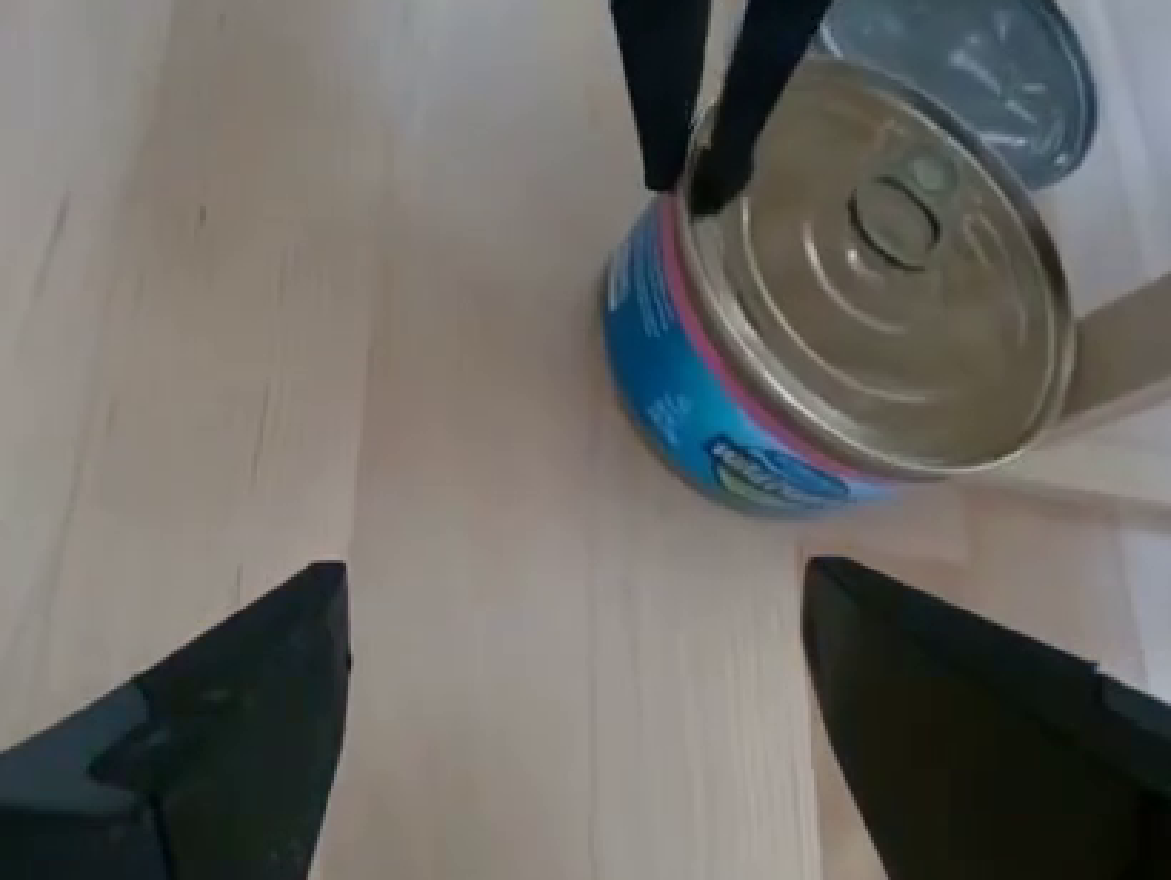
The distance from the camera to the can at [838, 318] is 162 millimeters.
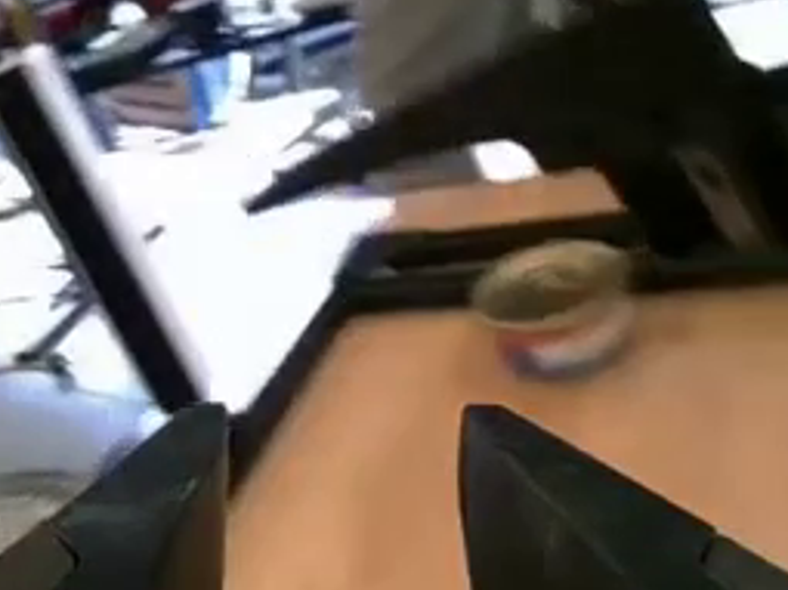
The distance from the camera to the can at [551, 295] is 582 millimeters.
